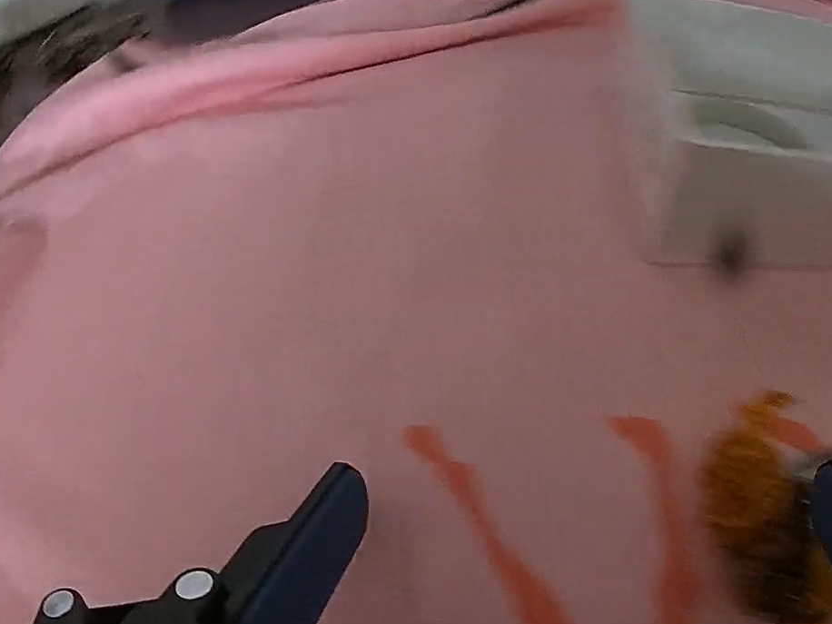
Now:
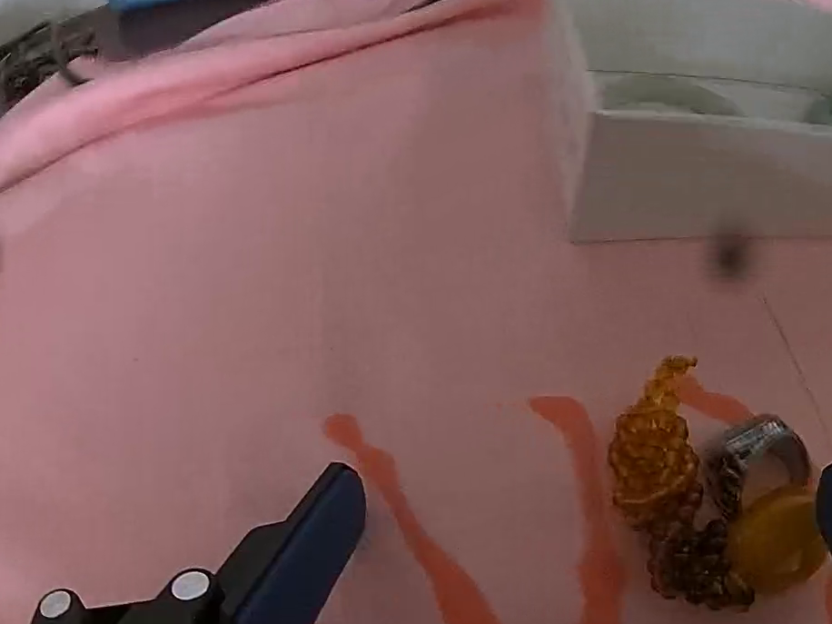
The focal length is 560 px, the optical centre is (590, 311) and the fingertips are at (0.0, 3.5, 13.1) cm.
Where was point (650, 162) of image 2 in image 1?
[739, 191]
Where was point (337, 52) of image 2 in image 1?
[404, 54]
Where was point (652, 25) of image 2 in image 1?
[727, 50]
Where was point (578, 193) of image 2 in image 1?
[664, 217]
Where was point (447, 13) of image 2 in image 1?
[516, 21]
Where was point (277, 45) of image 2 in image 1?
[341, 43]
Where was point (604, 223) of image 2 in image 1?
[685, 248]
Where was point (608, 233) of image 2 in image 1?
[686, 257]
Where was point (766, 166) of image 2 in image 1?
out of view
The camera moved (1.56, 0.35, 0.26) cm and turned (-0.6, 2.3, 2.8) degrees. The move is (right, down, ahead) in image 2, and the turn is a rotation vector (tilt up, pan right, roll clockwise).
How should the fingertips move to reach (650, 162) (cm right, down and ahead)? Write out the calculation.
Same point in image 1: (739, 191)
Lens distortion: small
Without the rotation = (739, 191) rotated by (0.6, -2.3, -2.8) degrees = (709, 179)
Parallax in x = 709 - 650 = 59 px
Pixels from centre = 709 - 590 = 119 px
Depth = (focal length · move right - pixels from centre · move ahead) / parallax = (560 · 1.56 - 119 · 0.26) / 59 = (873.6 - 30.94) / 59 = 842.66 / 59 = 14.3 cm
Right of the camera = (x - centre x) · depth / focal length = (650 - 590) · 14.3 / 560 = 1.5 cm
Down from the camera = (y - centre y) · depth / focal length = (162 - 311) · 14.3 / 560 = -3.8 cm
Offset = (right, down, depth) - fingertips = (1.5, -3.8, 14.3) - (0.0, 3.5, 13.1) = (1.5, -7.3, 1.2) cm
Between the fingers? no
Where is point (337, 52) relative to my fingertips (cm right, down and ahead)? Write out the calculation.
Same point in image 1: (404, 54)
Lens distortion: too large to triangulate
Depth by eye ≈ 19.2 cm
Right of the camera ≈ -10.2 cm
Down from the camera ≈ -10.5 cm
Offset = (right, down, depth) - fingertips = (-10.2, -10.5, 19.2) - (0.0, 3.5, 13.1) = (-10.2, -14.0, 6.1) cm
Between the fingers? no
